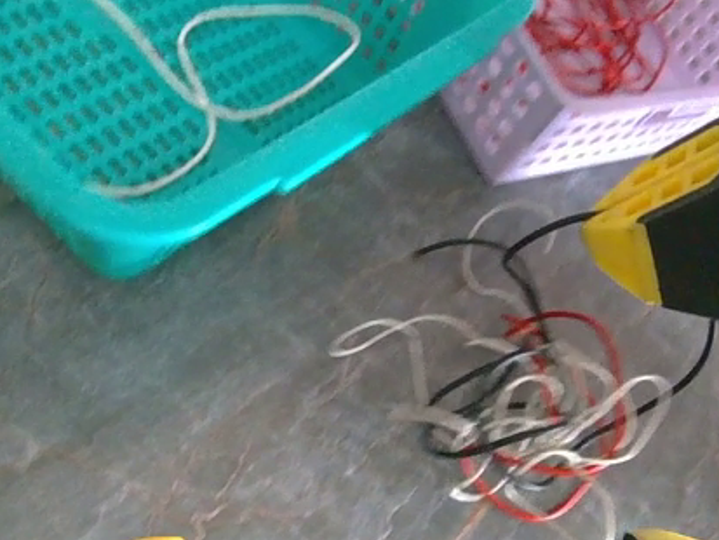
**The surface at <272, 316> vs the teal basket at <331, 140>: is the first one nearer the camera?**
no

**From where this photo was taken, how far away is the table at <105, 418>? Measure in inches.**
Approximately 10.6 in.

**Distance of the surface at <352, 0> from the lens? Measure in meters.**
Around 0.393 m.

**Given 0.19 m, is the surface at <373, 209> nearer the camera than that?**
no

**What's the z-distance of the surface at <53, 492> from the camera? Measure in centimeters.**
Depth: 25.0 cm.

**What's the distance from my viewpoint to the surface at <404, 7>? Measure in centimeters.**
Maybe 37.4 cm.

